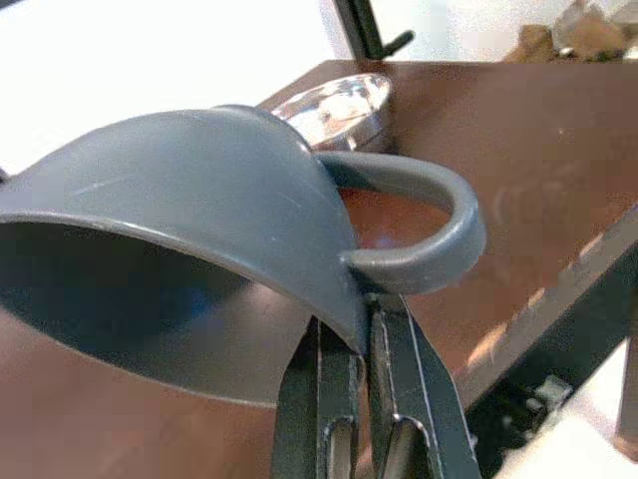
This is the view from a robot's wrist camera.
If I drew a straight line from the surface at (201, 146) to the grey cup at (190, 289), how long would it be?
7.8 centimetres
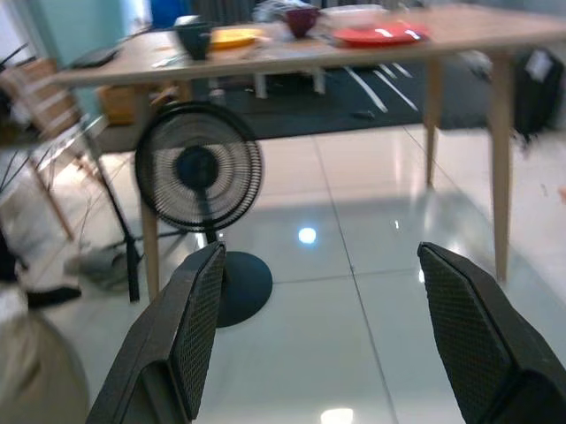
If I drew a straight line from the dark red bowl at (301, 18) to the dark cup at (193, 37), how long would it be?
28.2 centimetres
